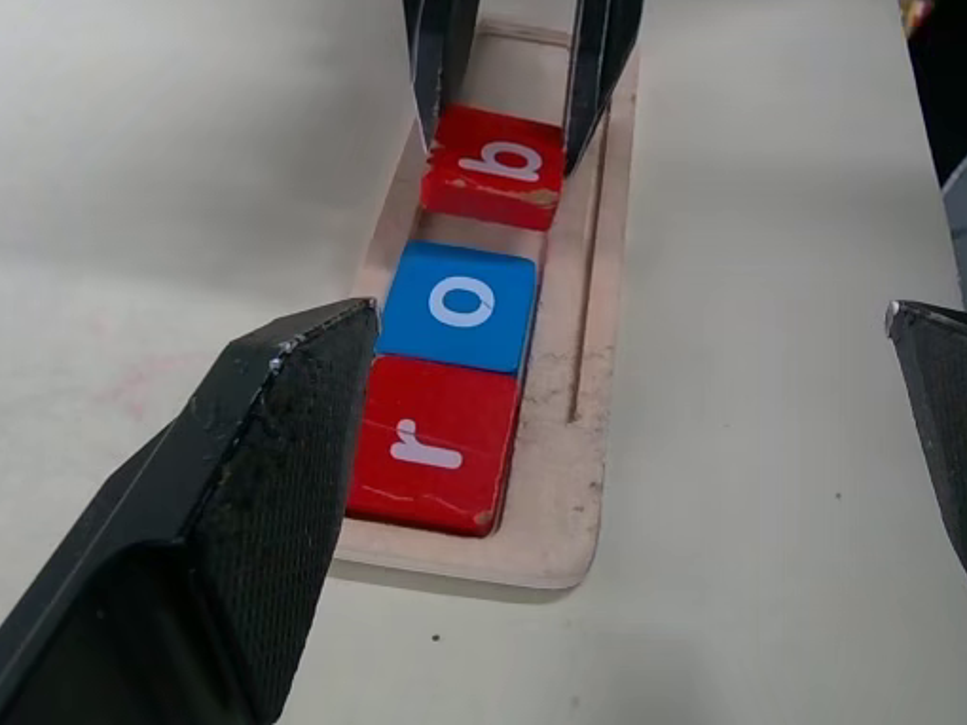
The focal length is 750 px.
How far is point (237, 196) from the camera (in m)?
0.191
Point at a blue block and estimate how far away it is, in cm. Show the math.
Location: (459, 302)
Edges: (389, 295), (532, 317)
Span in pixels = sqrt((532 - 389)^2 + (317 - 295)^2) = 145 px
True span: about 3.2 cm
Depth = focal length * true span / span in pixels = 750 * 3.2 / 145 = 16.6 cm
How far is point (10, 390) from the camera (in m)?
0.155
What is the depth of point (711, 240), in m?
0.198
